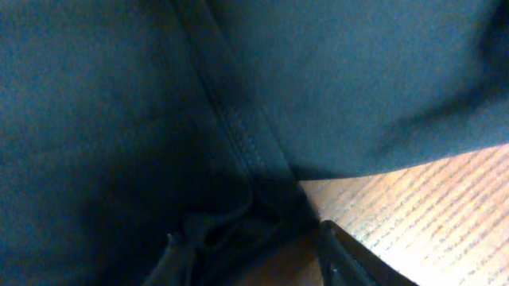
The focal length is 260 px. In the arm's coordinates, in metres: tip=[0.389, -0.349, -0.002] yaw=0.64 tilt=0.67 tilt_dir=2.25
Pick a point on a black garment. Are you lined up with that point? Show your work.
Black garment: pixel (184, 103)
Going straight down, the gripper lands at: (254, 234)
Error right in the image: about -0.025 m
Error up in the image: about 0.046 m
Image right, in the arm's axes = (cos(yaw), sin(yaw)) = (cos(0.64), sin(0.64)) = (0.802, 0.597)
Image up, in the arm's axes = (-sin(yaw), cos(yaw)) = (-0.597, 0.802)
Move = error right * image right + error up * image up = -0.025 * (0.802, 0.597) + 0.046 * (-0.597, 0.802) = (-0.048, 0.022) m
Target = tip + move = (0.389, -0.349) + (-0.048, 0.022) = (0.341, -0.327) m
Length of the move = sqrt((-0.048)^2 + 0.022^2) = 0.053 m
Lined up (within 0.02 m)? 0.053 >= 0.02, so no
